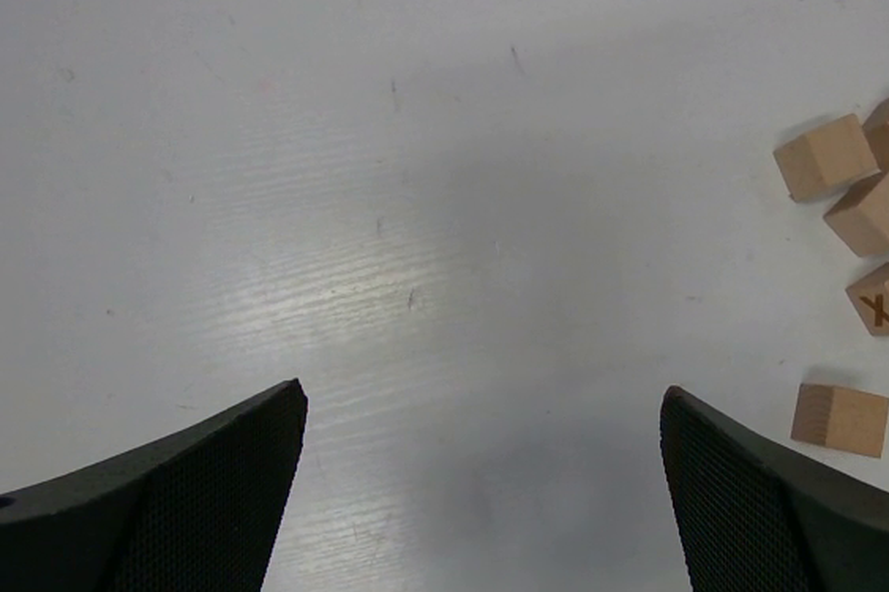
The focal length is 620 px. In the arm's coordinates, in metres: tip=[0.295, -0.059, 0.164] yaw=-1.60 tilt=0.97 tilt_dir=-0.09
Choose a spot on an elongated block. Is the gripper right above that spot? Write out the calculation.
Elongated block: pixel (840, 419)
Where the gripper would land: (463, 385)
Gap right in the picture ≈ 0.177 m
Gap up in the picture ≈ -0.013 m
Picture right, in the arm's axes = (cos(yaw), sin(yaw)) = (cos(-1.60), sin(-1.60)) = (-0.029, -1.000)
Picture up, in the arm's axes = (-sin(yaw), cos(yaw)) = (1.000, -0.029)
Move = gap right × picture right + gap up × picture up = 0.177 × (-0.029, -1.000) + (-0.013) × (1.000, -0.029) = (-0.018, -0.177) m
Goal = tip + move = (0.295, -0.059) + (-0.018, -0.177) = (0.277, -0.236) m
Distance to move = √((-0.018)² + (-0.177)²) = 0.178 m
Lined up (within 0.02 m)? 0.178 ≥ 0.02, so no
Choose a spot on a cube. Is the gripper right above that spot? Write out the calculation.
Cube: pixel (832, 155)
Where the gripper would land: (463, 385)
Gap right in the picture ≈ 0.176 m
Gap up in the picture ≈ 0.113 m
Picture right, in the arm's axes = (cos(yaw), sin(yaw)) = (cos(-1.60), sin(-1.60)) = (-0.029, -1.000)
Picture up, in the arm's axes = (-sin(yaw), cos(yaw)) = (1.000, -0.029)
Move = gap right × picture right + gap up × picture up = 0.176 × (-0.029, -1.000) + 0.113 × (1.000, -0.029) = (0.108, -0.179) m
Goal = tip + move = (0.295, -0.059) + (0.108, -0.179) = (0.403, -0.238) m
Distance to move = √(0.108² + (-0.179)²) = 0.209 m
Lined up (within 0.02 m)? 0.209 ≥ 0.02, so no
